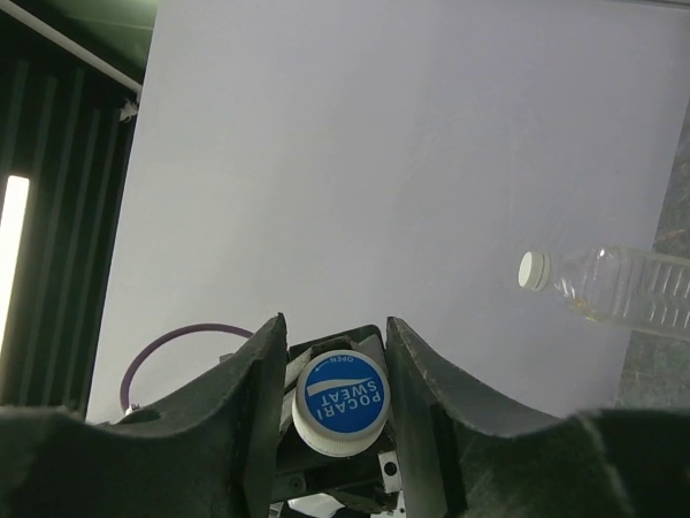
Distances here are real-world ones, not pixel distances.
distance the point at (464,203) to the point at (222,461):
77 centimetres.
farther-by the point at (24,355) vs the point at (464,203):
131 centimetres.
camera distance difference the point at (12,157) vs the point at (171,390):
98 centimetres.
